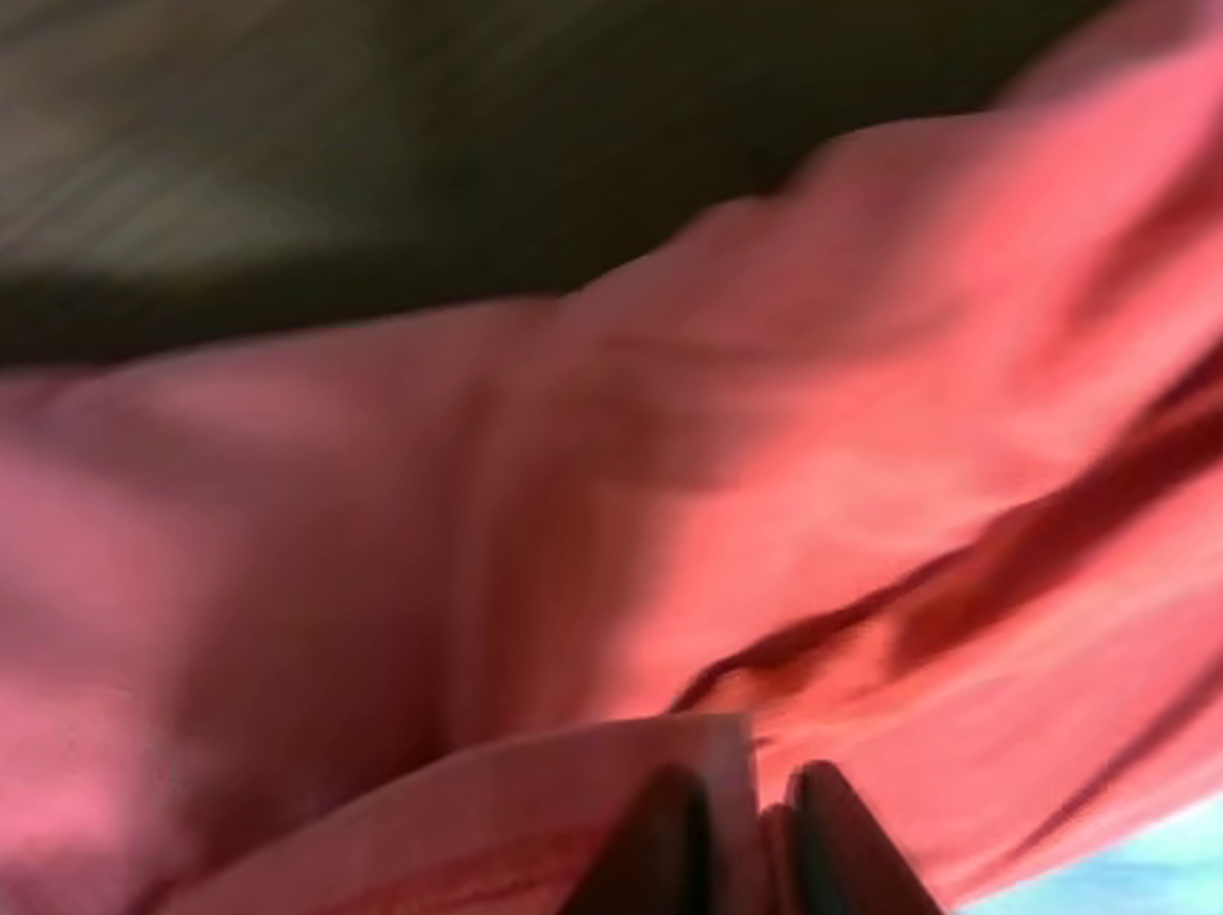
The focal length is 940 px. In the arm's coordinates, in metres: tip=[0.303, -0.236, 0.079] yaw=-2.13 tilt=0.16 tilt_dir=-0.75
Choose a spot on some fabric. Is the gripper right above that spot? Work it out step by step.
Fabric: pixel (1089, 444)
Going straight down, the gripper lands at: (730, 563)
Offset right in the image ≈ 0.062 m
Offset up in the image ≈ 0.019 m
Image right, in the arm's axes = (cos(yaw), sin(yaw)) = (cos(-2.13), sin(-2.13)) = (-0.531, -0.848)
Image up, in the arm's axes = (-sin(yaw), cos(yaw)) = (0.848, -0.531)
Move = offset right × image right + offset up × image up = 0.062 × (-0.531, -0.848) + 0.019 × (0.848, -0.531) = (-0.017, -0.063) m
New position = tip + move = (0.303, -0.236) + (-0.017, -0.063) = (0.286, -0.299) m
Length of the move = √((-0.017)² + (-0.063)²) = 0.065 m
Lined up (within 0.02 m)? 0.065 ≥ 0.02, so no
